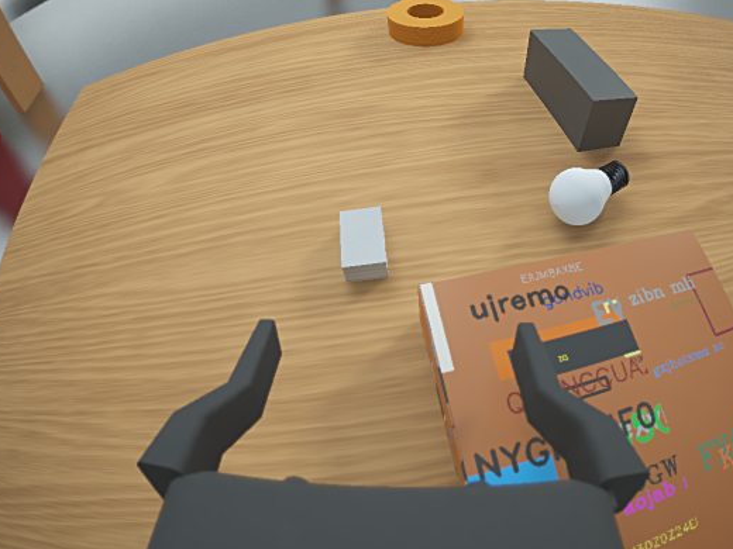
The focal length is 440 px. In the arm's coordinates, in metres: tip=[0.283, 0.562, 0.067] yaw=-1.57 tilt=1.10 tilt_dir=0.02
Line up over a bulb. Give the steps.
Bulb: pixel (585, 192)
Where the gripper would land if lowered straight down: (404, 385)
Error right in the picture: about 0.090 m
Error up in the picture: about 0.085 m
Picture right, in the arm's axes = (cos(yaw), sin(yaw)) = (cos(-1.57), sin(-1.57)) = (0.001, -1.000)
Picture up, in the arm's axes = (-sin(yaw), cos(yaw)) = (1.000, 0.001)
Move = error right * picture right + error up * picture up = 0.090 * (0.001, -1.000) + 0.085 * (1.000, 0.001) = (0.085, -0.090) m
New position = tip + move = (0.283, 0.562) + (0.085, -0.090) = (0.368, 0.472) m
Length of the move = sqrt(0.085^2 + (-0.090)^2) = 0.124 m
Lined up to begin with (within 0.02 m)? 0.124 >= 0.02, so no
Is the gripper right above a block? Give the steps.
Block: pixel (362, 244)
Where the gripper would land if lowered straight down: (404, 385)
Error right in the picture: about -0.020 m
Error up in the picture: about 0.065 m
Picture right, in the arm's axes = (cos(yaw), sin(yaw)) = (cos(-1.57), sin(-1.57)) = (0.001, -1.000)
Picture up, in the arm's axes = (-sin(yaw), cos(yaw)) = (1.000, 0.001)
Move = error right * picture right + error up * picture up = -0.020 * (0.001, -1.000) + 0.065 * (1.000, 0.001) = (0.065, 0.020) m
New position = tip + move = (0.283, 0.562) + (0.065, 0.020) = (0.348, 0.582) m
Length of the move = sqrt(0.065^2 + 0.020^2) = 0.068 m
Lined up (within 0.02 m)? 0.068 >= 0.02, so no
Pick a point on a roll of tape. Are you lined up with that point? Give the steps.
Roll of tape: pixel (424, 28)
Where the gripper would land if lowered straight down: (404, 385)
Error right in the picture: about 0.014 m
Error up in the picture: about 0.274 m
Picture right, in the arm's axes = (cos(yaw), sin(yaw)) = (cos(-1.57), sin(-1.57)) = (0.001, -1.000)
Picture up, in the arm's axes = (-sin(yaw), cos(yaw)) = (1.000, 0.001)
Move = error right * picture right + error up * picture up = 0.014 * (0.001, -1.000) + 0.274 * (1.000, 0.001) = (0.274, -0.014) m
New position = tip + move = (0.283, 0.562) + (0.274, -0.014) = (0.557, 0.548) m
Length of the move = sqrt(0.274^2 + (-0.014)^2) = 0.274 m
Lined up (within 0.02 m)? 0.274 >= 0.02, so no
